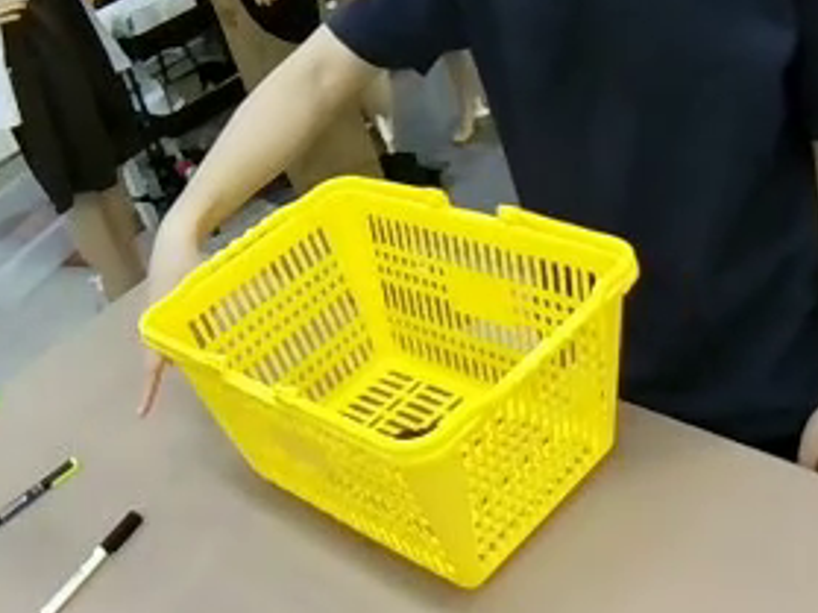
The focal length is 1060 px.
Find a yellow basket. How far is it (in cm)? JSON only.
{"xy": [406, 353], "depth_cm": 103.2}
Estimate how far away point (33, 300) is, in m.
3.39
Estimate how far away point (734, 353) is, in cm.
95.8
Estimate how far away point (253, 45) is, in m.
2.27
